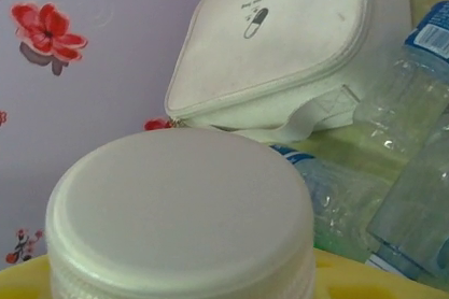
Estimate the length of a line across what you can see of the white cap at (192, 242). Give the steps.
Actual size ≈ 3.8 cm
Opposite edges: (47, 242), (311, 242)
Size in pixels = 311 - 47 = 264 px
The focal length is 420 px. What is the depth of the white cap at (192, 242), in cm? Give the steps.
Depth = focal length × actual size / size in pixels = 420 × 3.8 / 264 = 6.0 cm
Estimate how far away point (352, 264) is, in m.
0.08
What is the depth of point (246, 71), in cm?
42.2
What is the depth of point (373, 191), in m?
0.30
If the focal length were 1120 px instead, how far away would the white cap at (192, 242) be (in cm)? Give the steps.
Depth = focal length × actual size / size in pixels = 1120 × 3.8 / 264 = 16.1 cm
